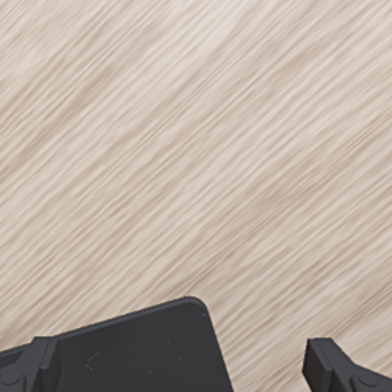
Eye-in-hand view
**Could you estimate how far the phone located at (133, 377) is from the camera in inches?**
Approximately 8.6 in

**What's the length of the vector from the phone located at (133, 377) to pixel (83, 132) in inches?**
Approximately 5.4 in

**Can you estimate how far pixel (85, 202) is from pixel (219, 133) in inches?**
Approximately 3.2 in

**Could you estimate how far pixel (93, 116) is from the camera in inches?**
Approximately 8.9 in

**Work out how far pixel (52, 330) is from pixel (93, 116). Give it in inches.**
Approximately 4.8 in

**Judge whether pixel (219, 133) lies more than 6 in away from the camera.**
Yes

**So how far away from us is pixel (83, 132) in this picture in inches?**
Approximately 8.9 in

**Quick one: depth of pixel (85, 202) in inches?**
Approximately 8.9 in

